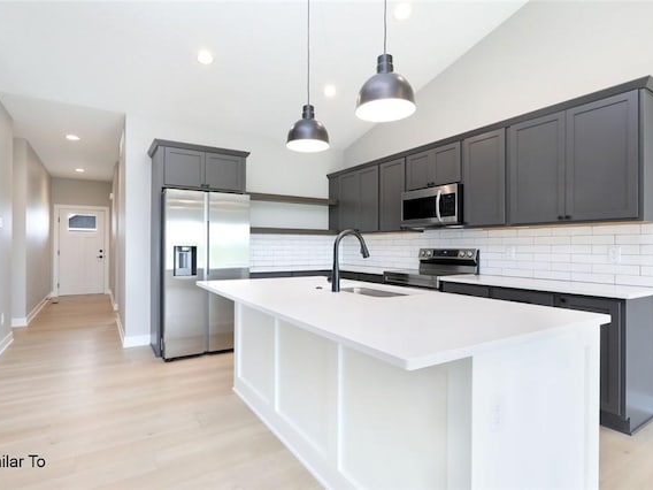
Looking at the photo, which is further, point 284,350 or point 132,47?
point 132,47

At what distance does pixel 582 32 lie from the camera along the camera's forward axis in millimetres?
3079

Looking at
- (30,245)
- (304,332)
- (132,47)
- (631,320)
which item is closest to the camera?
(304,332)

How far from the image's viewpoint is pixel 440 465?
1.29 m

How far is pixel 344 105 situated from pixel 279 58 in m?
1.15

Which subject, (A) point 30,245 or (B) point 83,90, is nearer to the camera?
(B) point 83,90

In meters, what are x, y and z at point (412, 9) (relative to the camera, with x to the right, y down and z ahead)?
(0.76, -2.10, 3.37)

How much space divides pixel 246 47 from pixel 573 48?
2.83 meters

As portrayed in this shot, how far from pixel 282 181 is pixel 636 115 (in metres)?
3.83

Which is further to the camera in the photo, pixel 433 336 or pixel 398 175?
pixel 398 175

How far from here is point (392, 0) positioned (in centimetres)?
323

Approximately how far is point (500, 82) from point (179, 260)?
12.1ft

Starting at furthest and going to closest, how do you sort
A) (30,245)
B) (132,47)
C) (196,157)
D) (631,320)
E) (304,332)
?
(30,245) → (196,157) → (132,47) → (631,320) → (304,332)

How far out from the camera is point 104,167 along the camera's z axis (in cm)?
703

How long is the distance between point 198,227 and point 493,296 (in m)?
2.94

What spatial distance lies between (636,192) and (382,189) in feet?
8.49

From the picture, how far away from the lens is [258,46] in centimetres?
356

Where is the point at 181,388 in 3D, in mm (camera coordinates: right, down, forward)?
(-1206, 1184, 3072)

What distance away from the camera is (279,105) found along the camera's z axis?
14.7 ft

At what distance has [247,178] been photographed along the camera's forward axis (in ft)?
16.4

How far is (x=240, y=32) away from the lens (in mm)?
3364

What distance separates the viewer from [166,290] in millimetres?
3832

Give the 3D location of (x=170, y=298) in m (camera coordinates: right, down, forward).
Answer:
(-1.62, 0.56, 3.85)
